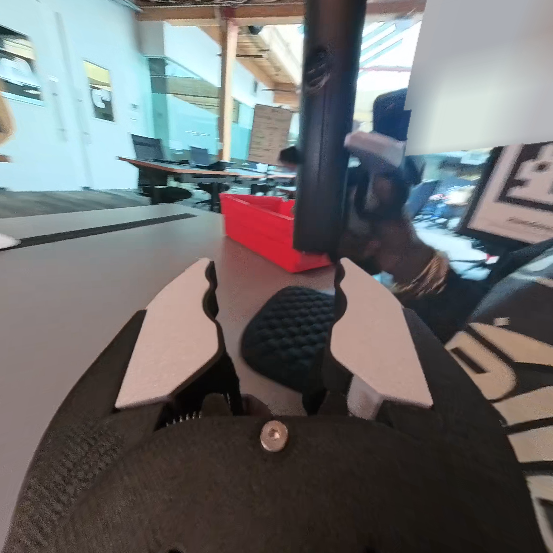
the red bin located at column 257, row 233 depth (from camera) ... 0.49 m
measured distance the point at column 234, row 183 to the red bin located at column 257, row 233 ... 3.30 m
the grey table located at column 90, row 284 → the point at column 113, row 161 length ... 5.61 m
